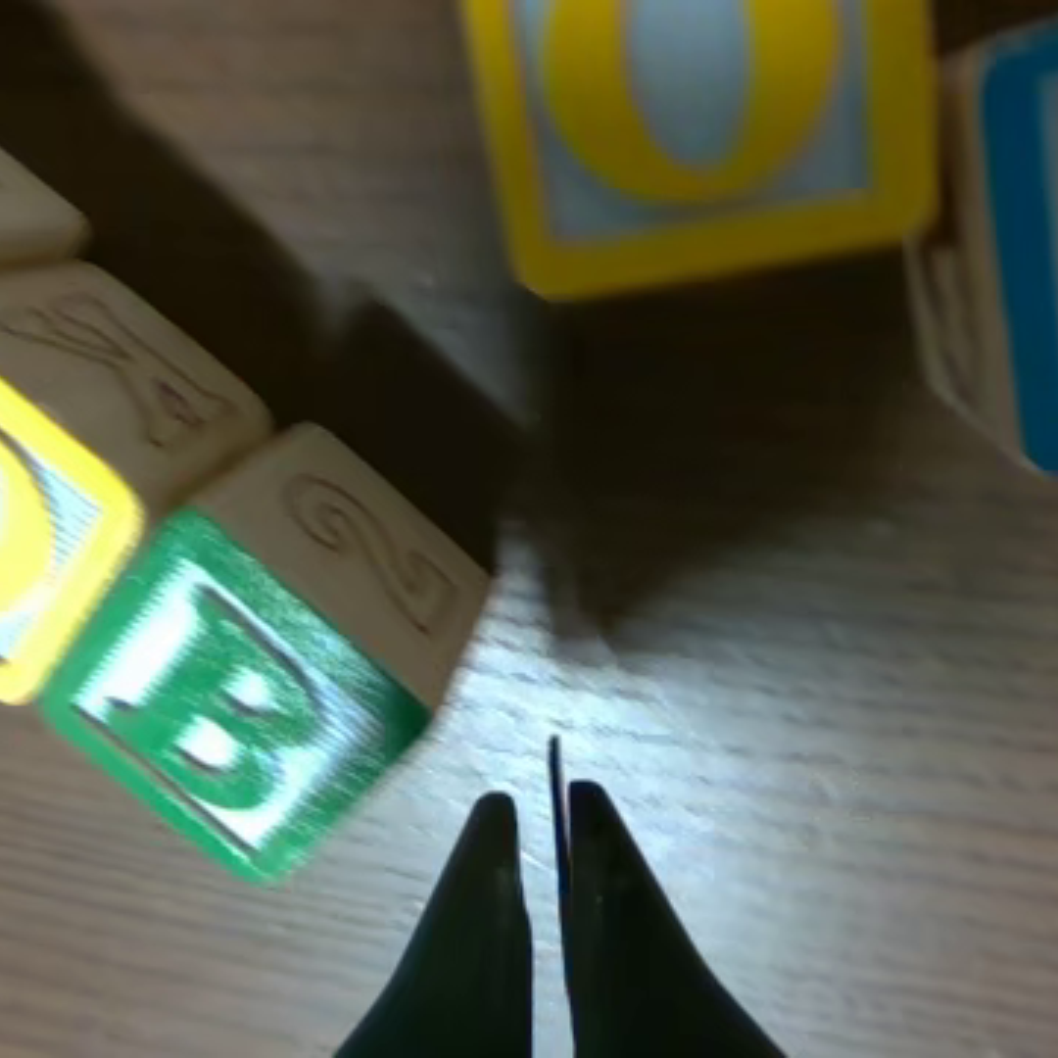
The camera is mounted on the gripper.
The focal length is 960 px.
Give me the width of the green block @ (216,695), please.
29 mm
